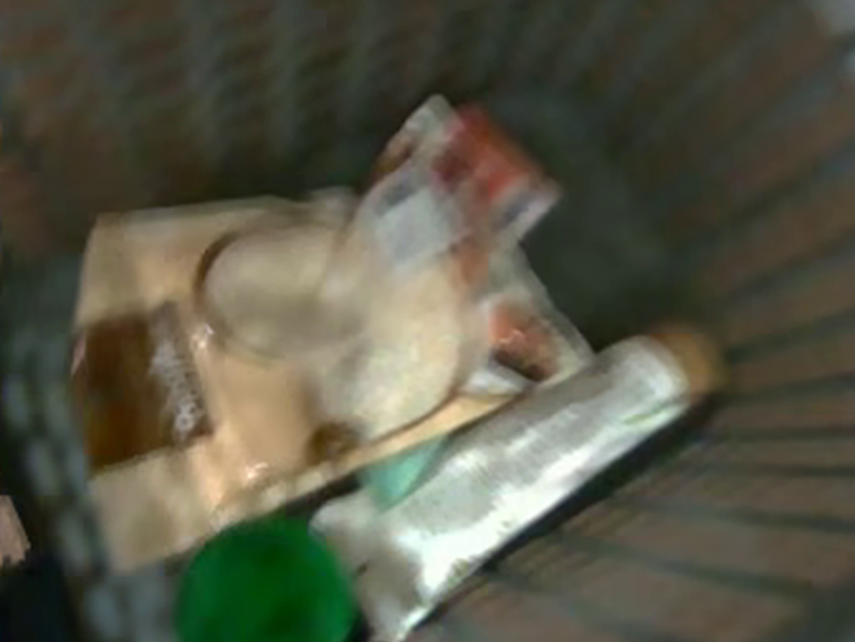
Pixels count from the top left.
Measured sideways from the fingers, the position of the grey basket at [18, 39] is 150mm left.
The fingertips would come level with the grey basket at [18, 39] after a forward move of 199mm.
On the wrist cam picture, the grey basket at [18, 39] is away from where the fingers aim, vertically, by 34mm up.
